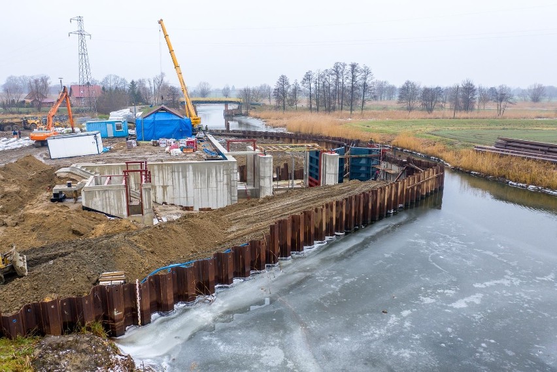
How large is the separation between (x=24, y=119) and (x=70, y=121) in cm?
1985

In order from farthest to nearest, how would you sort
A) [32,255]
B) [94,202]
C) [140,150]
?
[140,150]
[94,202]
[32,255]

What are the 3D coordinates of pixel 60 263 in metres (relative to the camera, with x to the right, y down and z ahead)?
(-5.72, 2.03, 11.08)

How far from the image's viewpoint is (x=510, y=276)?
14.0 meters

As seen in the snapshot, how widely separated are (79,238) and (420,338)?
11.9m

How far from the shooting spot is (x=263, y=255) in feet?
45.2

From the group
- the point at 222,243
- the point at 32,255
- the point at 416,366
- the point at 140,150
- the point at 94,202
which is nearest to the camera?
the point at 416,366

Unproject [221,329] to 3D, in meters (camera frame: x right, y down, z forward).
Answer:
(-1.41, 3.57, 10.56)

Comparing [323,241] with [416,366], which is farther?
[323,241]

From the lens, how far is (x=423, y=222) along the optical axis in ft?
65.2

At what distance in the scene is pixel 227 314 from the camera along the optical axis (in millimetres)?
11242

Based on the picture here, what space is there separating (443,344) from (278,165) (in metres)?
22.9

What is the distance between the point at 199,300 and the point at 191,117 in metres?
34.6

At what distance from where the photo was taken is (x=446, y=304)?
1205cm

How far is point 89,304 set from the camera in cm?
944

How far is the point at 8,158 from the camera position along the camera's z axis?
106 feet

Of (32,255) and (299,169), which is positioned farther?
(299,169)

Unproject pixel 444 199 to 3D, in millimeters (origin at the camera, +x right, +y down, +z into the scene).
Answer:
(9694, 781, 24609)

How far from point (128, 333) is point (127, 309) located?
56cm

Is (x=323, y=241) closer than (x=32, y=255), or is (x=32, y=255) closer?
(x=32, y=255)

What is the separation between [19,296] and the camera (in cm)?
993

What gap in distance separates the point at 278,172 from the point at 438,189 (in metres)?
11.0

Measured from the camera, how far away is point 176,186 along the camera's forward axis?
23.1 m
